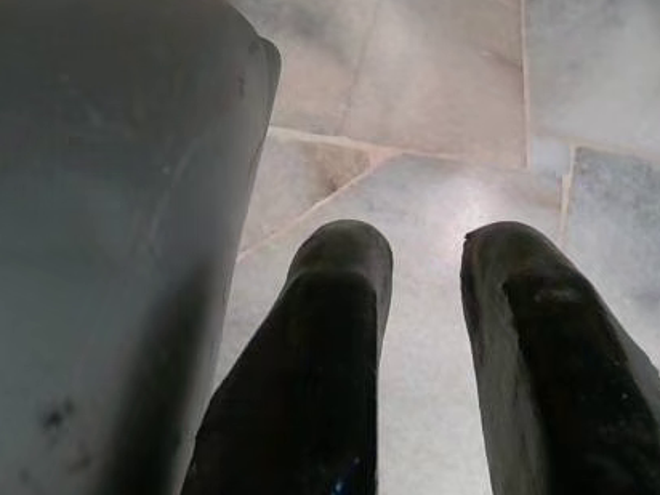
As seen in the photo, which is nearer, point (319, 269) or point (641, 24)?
point (319, 269)

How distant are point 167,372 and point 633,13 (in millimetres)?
559

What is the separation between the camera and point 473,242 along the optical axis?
0.09 meters

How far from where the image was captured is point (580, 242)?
0.52m

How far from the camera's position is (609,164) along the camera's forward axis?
52.1cm

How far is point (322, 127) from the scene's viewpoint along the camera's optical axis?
0.49m

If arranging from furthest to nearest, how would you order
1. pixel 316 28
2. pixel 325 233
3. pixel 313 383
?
pixel 316 28 > pixel 325 233 > pixel 313 383

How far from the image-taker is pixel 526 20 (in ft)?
1.66

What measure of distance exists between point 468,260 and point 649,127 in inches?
20.09

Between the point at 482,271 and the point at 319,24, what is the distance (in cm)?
44.2

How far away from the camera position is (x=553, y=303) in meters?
0.07

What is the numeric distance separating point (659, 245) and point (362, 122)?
0.27 meters

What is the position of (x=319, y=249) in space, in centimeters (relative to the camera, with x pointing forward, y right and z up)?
(7.6, -0.1, 0.0)

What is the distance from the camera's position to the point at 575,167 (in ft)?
1.70

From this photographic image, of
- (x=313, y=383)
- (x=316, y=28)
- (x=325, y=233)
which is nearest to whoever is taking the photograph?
(x=313, y=383)

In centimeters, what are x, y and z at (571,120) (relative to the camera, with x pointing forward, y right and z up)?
(51.5, 20.0, 10.5)

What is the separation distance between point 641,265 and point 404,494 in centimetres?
27.0

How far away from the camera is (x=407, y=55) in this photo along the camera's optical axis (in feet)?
1.63

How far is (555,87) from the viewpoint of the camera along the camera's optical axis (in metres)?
0.51

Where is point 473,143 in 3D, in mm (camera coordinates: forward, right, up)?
(507, 115, 84)

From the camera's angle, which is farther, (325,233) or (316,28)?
(316,28)
